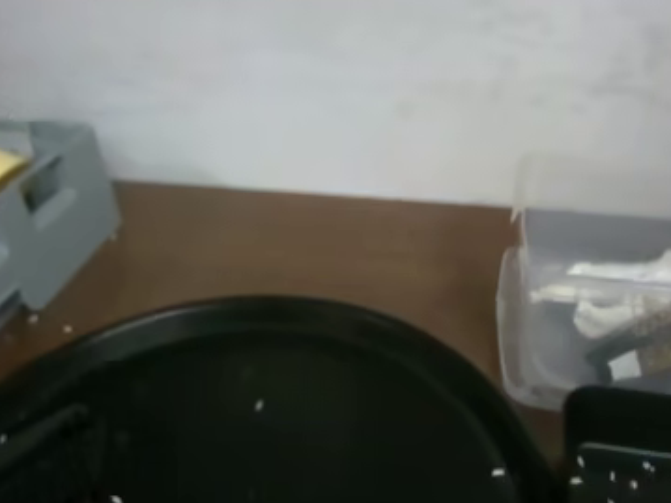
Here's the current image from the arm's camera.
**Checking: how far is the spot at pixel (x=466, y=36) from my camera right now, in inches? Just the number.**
21.7

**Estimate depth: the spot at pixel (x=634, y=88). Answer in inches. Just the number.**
21.3

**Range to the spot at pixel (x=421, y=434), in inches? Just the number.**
14.9

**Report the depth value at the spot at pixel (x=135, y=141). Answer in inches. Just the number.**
27.4

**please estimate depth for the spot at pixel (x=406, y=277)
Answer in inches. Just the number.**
21.0

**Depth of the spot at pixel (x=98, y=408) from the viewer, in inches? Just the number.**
16.3

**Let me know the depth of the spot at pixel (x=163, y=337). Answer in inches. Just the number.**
18.3

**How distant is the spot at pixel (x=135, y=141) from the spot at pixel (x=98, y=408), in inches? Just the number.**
14.5

